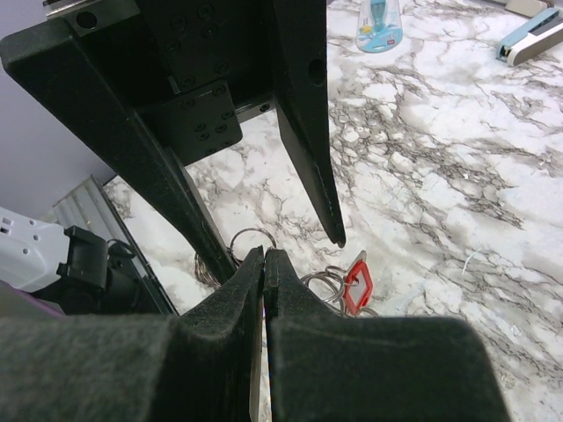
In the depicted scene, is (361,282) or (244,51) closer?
(244,51)

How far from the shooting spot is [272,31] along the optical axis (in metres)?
0.12

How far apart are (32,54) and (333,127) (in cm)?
48.9

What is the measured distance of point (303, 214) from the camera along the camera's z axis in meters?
0.49

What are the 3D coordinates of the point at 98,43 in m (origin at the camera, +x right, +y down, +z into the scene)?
(-0.060, -0.055, 0.111)

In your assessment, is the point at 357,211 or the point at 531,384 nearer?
the point at 531,384

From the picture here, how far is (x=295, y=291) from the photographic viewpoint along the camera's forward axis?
0.311ft

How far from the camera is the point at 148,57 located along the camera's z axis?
0.408 ft

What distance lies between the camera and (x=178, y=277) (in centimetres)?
49.8

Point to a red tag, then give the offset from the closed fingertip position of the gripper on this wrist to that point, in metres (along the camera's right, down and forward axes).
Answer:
(354, 281), offset (0.093, 0.064, 0.265)

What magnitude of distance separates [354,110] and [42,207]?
59.9cm

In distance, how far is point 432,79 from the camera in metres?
0.54

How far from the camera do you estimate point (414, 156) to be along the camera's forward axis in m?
0.48

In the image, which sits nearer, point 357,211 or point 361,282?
point 361,282

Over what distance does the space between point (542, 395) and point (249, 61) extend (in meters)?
0.38

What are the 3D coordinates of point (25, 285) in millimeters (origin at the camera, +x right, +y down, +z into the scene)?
(-267, 75, 354)

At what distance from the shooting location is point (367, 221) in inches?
17.85

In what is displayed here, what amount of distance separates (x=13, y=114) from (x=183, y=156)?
0.53 meters
